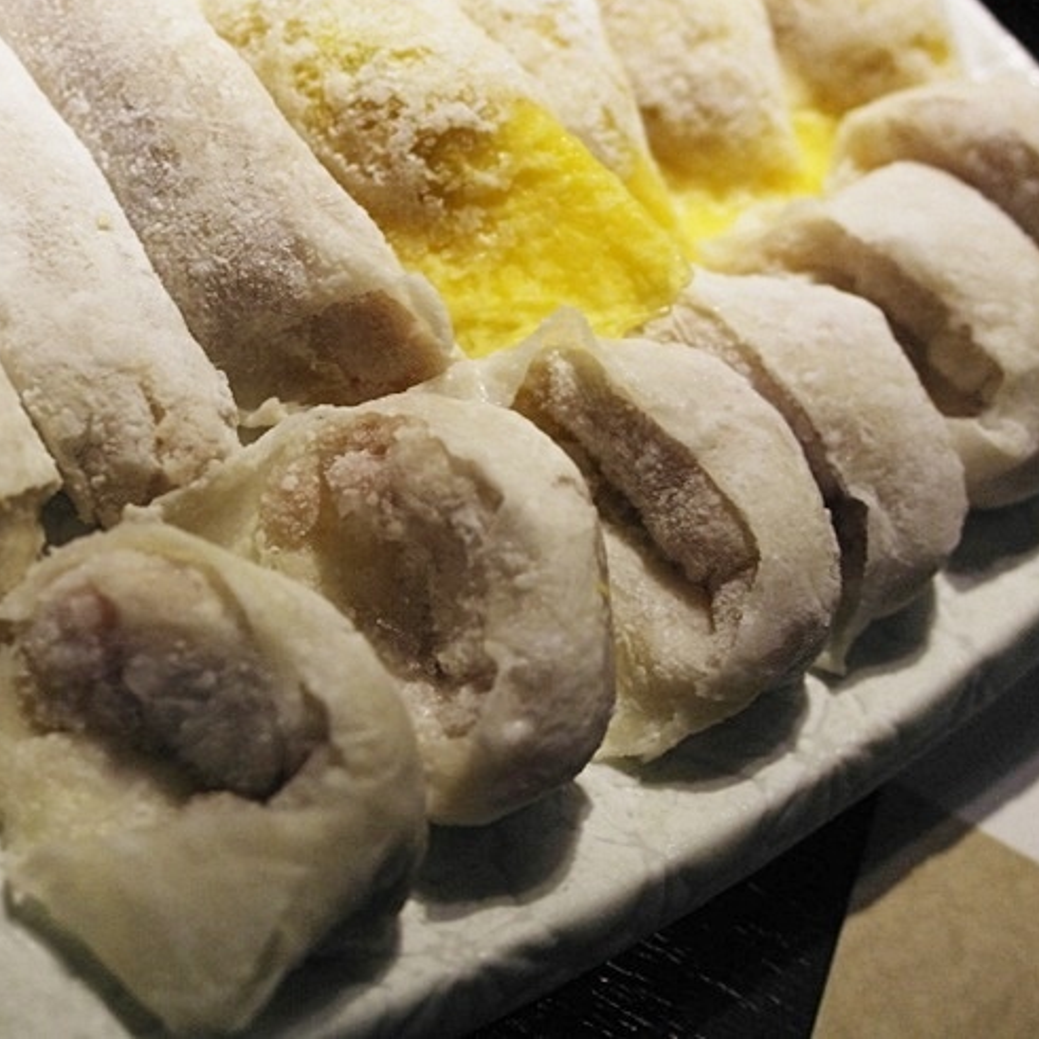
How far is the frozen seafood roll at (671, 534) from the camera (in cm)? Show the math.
Opposite edges: (563, 308), (708, 727)
Physical span ≈ 5.2 cm
Apparent span = √((708 − 563)² + (727 − 308)²) = 443 px
Focal length ≈ 2120 px
Depth = focal length × physical span / apparent span = 2120 × 5.2 / 443 = 24.9 cm
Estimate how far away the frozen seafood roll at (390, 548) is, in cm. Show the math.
Opposite edges: (290, 416), (593, 758)
Physical span ≈ 5.0 cm
Apparent span = √((593 − 290)² + (758 − 416)²) = 457 px
Depth = focal length × physical span / apparent span = 2120 × 5.0 / 457 = 23.2 cm
